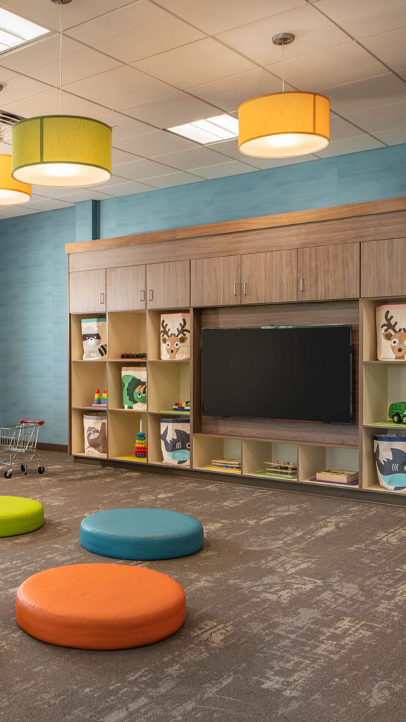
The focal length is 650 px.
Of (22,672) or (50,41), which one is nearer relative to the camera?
(22,672)

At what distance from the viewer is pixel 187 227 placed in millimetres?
6871

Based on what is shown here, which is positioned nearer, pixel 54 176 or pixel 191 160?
pixel 54 176

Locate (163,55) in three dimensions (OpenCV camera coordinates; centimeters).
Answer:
(-28, -215, 455)

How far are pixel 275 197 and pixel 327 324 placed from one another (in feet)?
5.58

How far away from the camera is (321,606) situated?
331 centimetres

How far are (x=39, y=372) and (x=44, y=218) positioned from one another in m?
2.20

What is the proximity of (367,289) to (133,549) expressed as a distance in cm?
307

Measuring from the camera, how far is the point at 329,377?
600 cm

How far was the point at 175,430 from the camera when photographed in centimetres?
696

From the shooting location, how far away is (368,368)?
579 centimetres

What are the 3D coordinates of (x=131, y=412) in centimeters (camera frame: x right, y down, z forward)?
(-83, 60, 752)

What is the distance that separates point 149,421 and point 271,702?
4.87m

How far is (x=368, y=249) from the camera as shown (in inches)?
222

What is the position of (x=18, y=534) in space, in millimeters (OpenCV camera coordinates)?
(-1309, 1234, 4582)

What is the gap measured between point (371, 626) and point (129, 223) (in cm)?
624

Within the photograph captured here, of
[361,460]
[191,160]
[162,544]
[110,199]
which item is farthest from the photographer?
[110,199]

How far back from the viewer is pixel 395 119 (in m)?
5.62

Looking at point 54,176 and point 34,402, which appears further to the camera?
point 34,402

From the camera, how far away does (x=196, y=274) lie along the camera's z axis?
6.75 metres

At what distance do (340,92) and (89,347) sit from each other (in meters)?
4.11

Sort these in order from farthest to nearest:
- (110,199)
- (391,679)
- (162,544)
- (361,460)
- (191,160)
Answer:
(110,199), (191,160), (361,460), (162,544), (391,679)

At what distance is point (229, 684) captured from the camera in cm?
251
